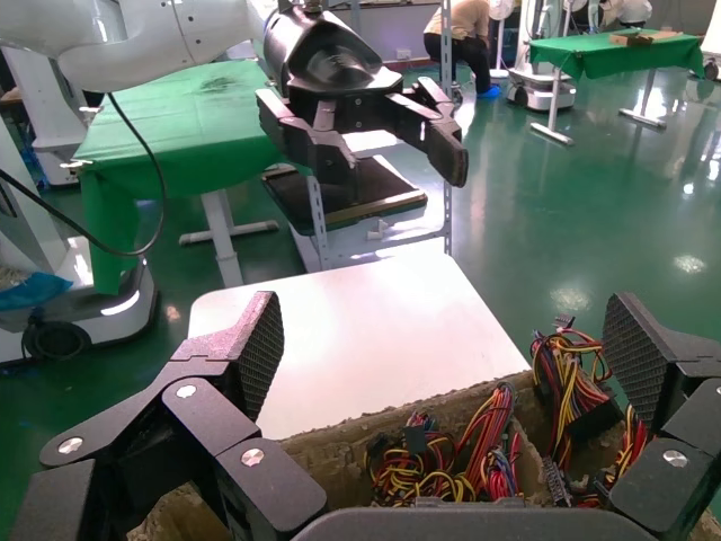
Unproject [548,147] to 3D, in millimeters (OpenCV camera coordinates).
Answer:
(1340, -881, 3392)

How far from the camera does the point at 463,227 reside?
253.9 cm

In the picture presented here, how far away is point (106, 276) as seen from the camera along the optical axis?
52.92 inches

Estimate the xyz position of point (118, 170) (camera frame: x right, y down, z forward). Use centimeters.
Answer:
(-60.9, -25.3, 131.4)

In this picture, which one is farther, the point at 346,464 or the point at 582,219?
the point at 582,219

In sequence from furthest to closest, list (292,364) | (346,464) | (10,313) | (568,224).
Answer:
(568,224) → (10,313) → (292,364) → (346,464)

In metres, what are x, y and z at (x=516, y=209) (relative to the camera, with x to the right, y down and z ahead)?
(0.864, -0.339, 2.643)

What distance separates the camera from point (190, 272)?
7.633 ft

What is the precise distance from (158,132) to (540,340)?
128.6 centimetres

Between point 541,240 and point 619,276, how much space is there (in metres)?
0.429

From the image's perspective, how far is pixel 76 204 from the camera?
116.07 inches

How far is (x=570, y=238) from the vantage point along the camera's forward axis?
233.1 cm

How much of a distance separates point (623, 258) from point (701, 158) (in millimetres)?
1503

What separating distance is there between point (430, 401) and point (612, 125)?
3975mm

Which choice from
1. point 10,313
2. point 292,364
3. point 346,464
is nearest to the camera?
point 346,464

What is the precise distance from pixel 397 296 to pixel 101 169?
835mm

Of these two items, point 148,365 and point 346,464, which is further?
point 148,365

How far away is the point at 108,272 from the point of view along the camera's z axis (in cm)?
134.3

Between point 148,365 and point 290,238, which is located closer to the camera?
point 148,365

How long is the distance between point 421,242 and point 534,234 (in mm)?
868

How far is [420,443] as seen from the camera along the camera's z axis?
40.3cm

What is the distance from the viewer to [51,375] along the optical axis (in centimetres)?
181.3

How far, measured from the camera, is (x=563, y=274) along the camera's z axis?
208.2 cm
